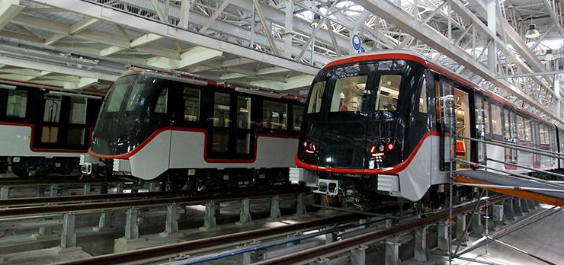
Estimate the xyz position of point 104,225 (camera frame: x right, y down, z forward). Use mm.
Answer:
(-3435, 1796, 7497)

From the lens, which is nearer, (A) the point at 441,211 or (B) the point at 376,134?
(B) the point at 376,134

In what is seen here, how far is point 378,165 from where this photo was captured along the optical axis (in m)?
5.50

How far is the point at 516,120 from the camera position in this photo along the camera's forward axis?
9.78 metres

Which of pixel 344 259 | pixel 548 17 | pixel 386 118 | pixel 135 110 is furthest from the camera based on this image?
pixel 548 17

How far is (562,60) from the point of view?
21102 millimetres

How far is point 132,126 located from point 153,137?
0.46 m

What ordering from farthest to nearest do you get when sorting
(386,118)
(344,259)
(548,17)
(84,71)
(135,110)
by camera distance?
(548,17)
(84,71)
(135,110)
(386,118)
(344,259)

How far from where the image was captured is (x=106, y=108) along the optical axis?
840 centimetres

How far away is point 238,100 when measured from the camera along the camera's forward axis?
29.6ft

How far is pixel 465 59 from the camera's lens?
9776 millimetres

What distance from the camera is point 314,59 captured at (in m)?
12.5

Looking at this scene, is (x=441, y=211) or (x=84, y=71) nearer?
(x=441, y=211)

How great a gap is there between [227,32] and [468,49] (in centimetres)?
1564

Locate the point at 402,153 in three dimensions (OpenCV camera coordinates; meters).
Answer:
(1.73, 0.30, 5.41)

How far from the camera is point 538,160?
11397 mm

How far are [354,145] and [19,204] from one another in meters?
6.82

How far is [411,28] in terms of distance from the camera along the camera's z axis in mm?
7829

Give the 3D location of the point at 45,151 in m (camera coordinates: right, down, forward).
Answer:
(-6.99, 0.55, 11.46)

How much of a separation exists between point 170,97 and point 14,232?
3714 millimetres

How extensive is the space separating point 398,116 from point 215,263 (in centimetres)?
340

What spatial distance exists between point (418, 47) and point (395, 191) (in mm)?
13752
